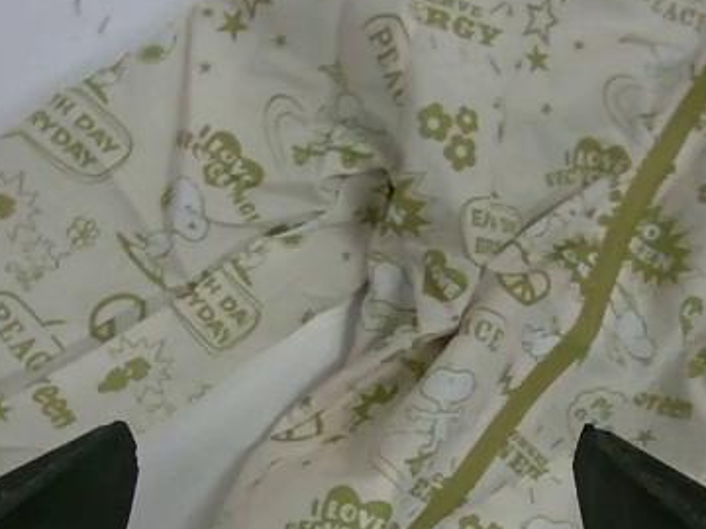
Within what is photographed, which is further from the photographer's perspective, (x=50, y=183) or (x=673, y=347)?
(x=673, y=347)

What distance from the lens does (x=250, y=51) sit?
406mm

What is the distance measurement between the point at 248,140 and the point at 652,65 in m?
0.229

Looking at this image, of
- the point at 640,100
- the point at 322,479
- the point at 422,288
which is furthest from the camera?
the point at 640,100

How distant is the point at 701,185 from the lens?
45.9 centimetres

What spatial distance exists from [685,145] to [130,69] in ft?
1.063

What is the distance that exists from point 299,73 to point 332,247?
0.293 feet

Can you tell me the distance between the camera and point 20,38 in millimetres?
401

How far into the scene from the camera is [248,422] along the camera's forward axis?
389 millimetres

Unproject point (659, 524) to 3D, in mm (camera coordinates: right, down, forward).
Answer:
(41, 35, 99)

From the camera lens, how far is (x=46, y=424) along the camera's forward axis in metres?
0.363

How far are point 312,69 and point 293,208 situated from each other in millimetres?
71

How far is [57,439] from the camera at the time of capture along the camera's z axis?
366 millimetres

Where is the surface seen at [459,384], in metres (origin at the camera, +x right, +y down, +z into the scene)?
(0.051, 0.058, 0.362)

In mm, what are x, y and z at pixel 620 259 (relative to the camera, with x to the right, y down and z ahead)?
(157, -3, 447)

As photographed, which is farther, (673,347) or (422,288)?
(673,347)

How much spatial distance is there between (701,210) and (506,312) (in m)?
0.156

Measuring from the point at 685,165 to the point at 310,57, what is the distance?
238mm

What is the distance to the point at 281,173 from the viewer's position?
397 mm

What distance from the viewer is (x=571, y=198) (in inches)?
17.20

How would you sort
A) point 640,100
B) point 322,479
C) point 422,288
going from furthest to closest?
1. point 640,100
2. point 422,288
3. point 322,479

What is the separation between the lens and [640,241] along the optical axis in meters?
0.456
